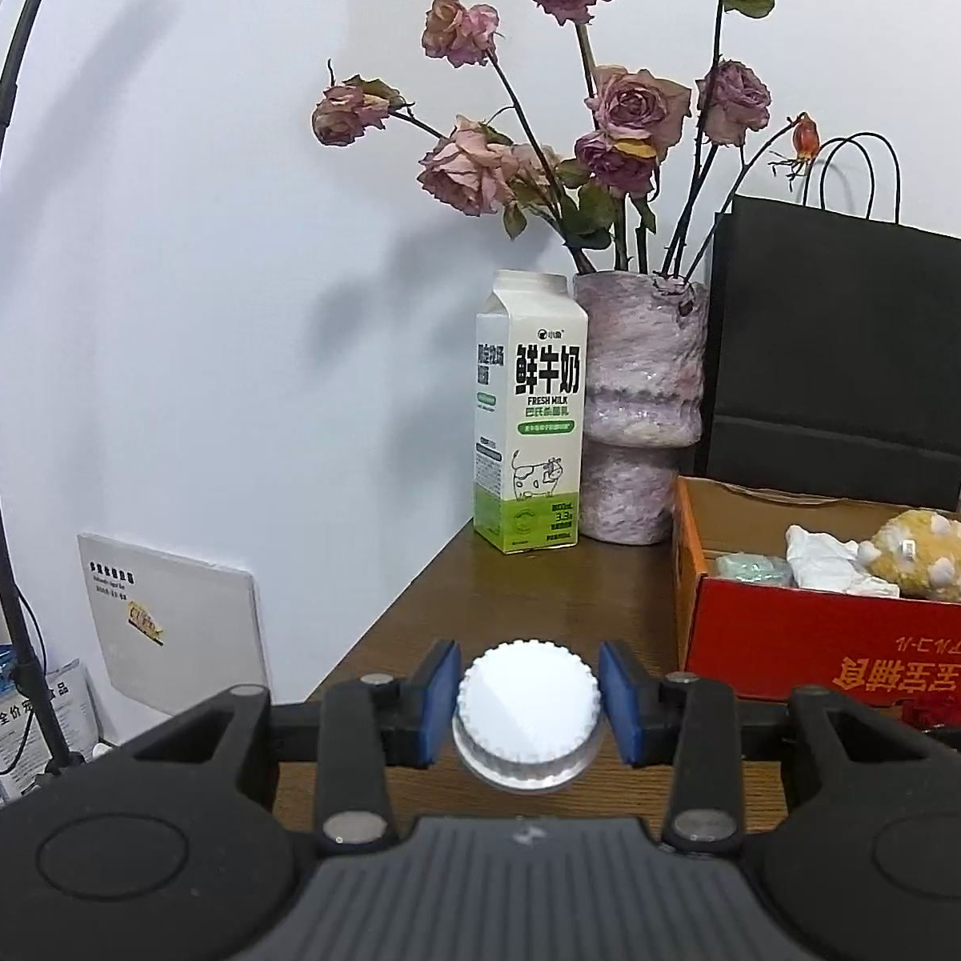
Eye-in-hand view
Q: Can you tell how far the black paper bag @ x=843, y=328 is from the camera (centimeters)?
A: 45.2 centimeters
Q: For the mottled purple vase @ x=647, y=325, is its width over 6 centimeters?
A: Yes
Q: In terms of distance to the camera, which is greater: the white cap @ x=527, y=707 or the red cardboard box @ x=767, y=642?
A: The red cardboard box
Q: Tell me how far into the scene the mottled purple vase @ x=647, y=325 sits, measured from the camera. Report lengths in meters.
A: 0.469 meters
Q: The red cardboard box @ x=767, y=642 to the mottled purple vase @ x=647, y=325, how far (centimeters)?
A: 28.6 centimeters
